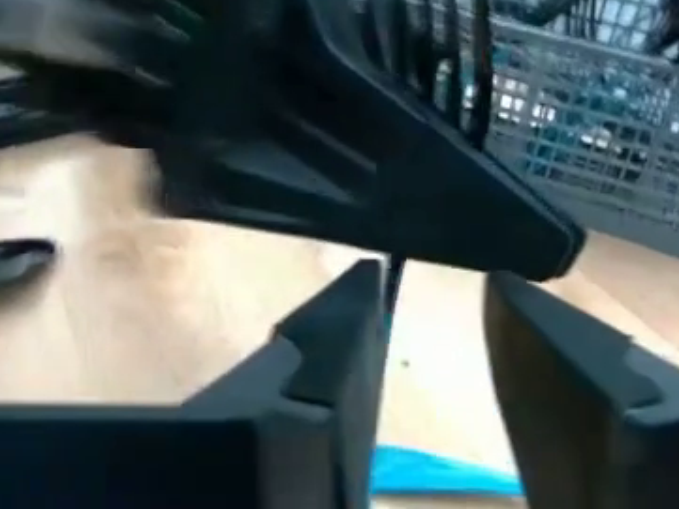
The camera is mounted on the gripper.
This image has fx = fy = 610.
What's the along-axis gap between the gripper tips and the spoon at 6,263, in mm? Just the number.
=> 206
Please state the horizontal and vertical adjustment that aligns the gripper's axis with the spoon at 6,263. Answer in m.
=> left by 0.222; down by 0.111
